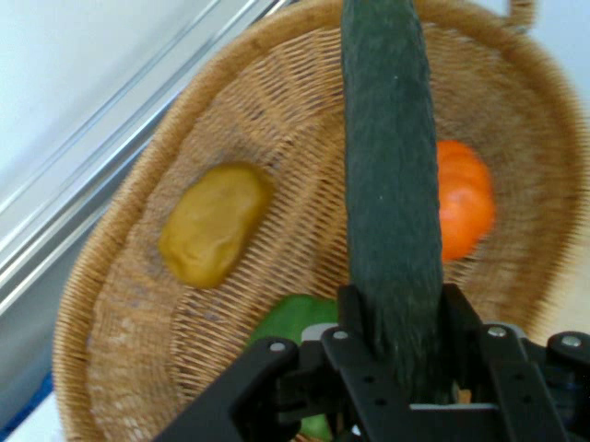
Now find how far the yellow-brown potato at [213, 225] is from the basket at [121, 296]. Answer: 82 mm
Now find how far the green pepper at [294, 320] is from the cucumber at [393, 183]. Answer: 193 mm
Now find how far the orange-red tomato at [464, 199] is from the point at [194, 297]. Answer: 198 mm
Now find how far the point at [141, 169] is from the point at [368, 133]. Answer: 226 mm
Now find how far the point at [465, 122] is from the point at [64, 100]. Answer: 354 mm
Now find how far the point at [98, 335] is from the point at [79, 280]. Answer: 41 mm
